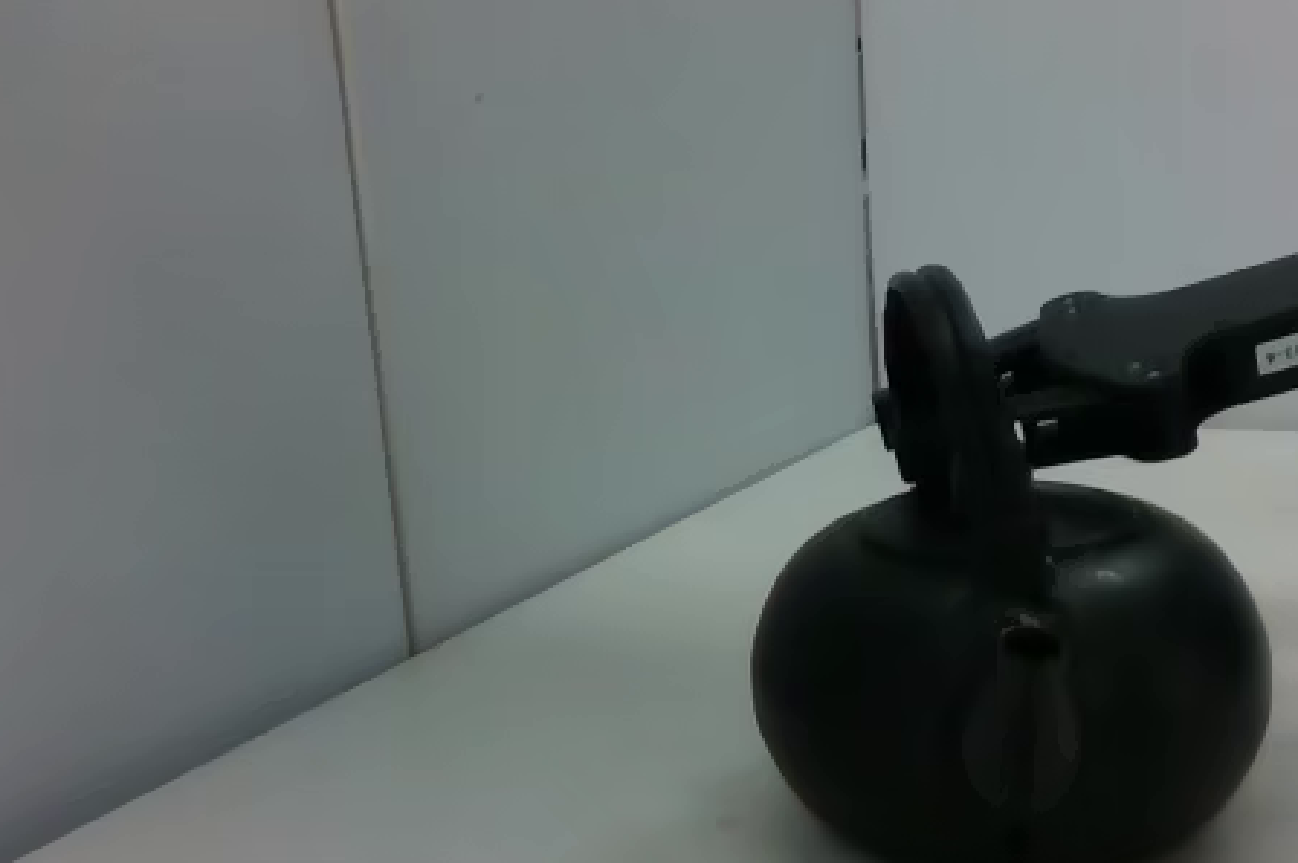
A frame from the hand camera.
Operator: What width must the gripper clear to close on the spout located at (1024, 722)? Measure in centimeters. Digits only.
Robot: 2.2
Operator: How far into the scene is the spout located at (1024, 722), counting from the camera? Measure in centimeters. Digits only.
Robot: 41.2
